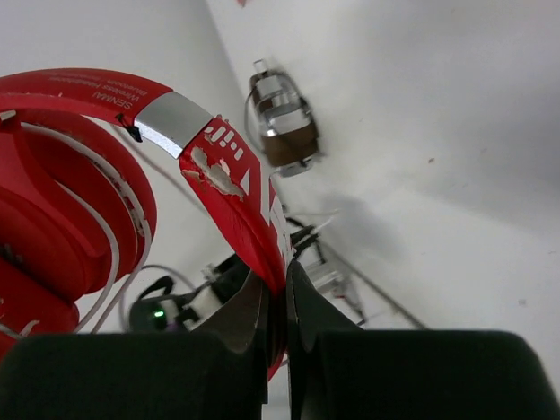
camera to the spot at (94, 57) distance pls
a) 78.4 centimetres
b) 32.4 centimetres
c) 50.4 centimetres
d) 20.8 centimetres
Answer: a
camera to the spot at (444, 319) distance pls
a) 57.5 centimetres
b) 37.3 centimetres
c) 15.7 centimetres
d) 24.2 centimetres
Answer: b
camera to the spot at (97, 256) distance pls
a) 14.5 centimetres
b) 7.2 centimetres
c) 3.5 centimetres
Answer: a
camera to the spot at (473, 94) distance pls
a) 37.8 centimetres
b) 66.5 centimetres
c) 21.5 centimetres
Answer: c
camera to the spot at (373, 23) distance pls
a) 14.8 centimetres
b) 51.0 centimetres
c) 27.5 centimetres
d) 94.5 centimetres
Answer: c
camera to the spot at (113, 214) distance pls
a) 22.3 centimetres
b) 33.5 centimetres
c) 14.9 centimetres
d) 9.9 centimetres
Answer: c
